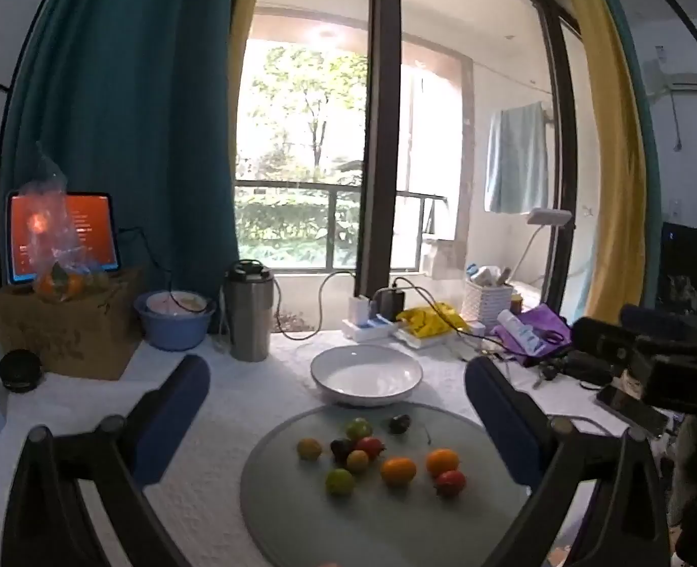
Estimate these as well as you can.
- What's the z-distance of the spot at pixel (507, 192) from the camera? Roughly is fine.
- 1.67m.
- Distance of the spot at pixel (118, 191) from the lens? Roughly is fine.
- 0.48m.
- Can you tell how far the spot at pixel (493, 196) is from the camera? Roughly is fine.
- 1.72m.
